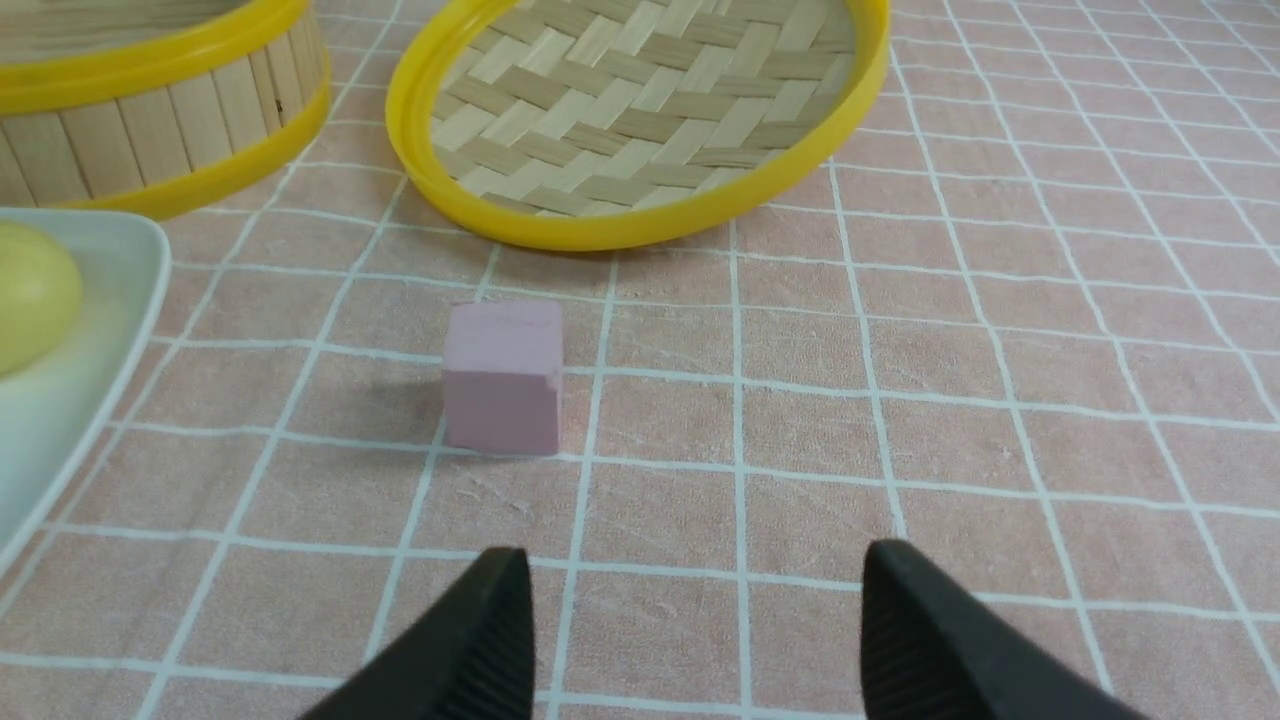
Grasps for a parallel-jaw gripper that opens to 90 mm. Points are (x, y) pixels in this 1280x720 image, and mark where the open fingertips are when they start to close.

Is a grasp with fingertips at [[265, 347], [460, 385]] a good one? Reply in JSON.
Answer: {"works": false, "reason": "finger_hits_object"}

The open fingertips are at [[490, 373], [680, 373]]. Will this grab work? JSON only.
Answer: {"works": false, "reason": "finger_hits_object"}

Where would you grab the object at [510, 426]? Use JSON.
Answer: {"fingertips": [[422, 393], [596, 398]]}

